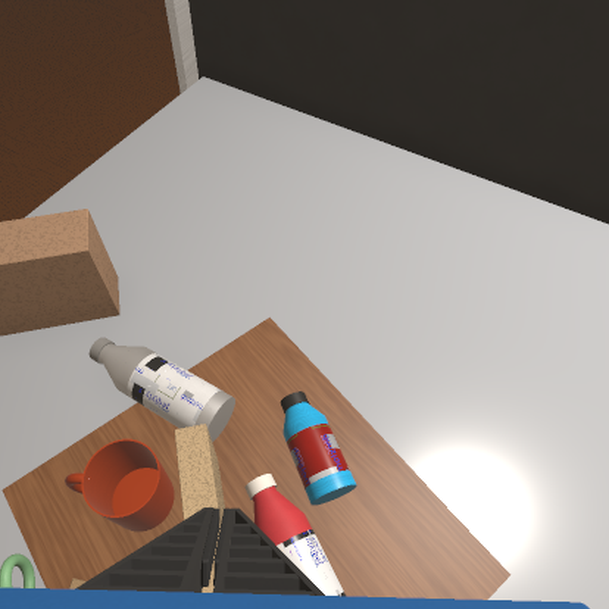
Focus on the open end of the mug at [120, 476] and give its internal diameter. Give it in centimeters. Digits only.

6.7

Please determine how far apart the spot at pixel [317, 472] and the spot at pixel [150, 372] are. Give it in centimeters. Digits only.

20.6

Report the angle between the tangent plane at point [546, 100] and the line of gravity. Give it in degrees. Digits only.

0

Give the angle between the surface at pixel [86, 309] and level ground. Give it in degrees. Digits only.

90

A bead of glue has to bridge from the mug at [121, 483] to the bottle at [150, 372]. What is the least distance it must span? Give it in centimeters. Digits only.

4.3

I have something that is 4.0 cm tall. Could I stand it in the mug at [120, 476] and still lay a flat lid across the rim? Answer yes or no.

Yes

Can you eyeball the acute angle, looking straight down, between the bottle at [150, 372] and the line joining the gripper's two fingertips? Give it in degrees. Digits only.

31

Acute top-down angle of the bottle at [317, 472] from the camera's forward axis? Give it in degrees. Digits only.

27

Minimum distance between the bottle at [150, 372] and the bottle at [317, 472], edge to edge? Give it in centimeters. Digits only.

5.1

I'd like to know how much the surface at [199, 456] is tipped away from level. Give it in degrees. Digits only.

0

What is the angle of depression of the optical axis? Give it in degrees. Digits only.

54

